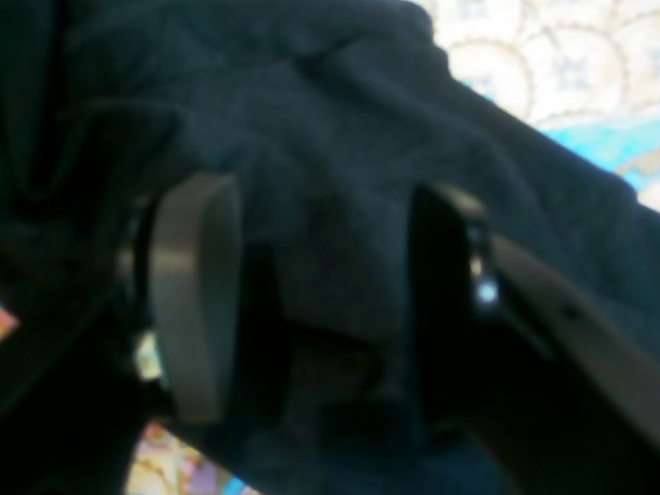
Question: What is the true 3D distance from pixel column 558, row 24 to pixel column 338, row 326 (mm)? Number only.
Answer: 120

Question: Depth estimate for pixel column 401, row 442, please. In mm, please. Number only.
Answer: 152

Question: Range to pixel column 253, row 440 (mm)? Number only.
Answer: 155

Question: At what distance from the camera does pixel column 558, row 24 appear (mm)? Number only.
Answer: 185

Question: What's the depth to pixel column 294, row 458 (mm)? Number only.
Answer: 153

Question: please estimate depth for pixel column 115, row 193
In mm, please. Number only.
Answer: 168

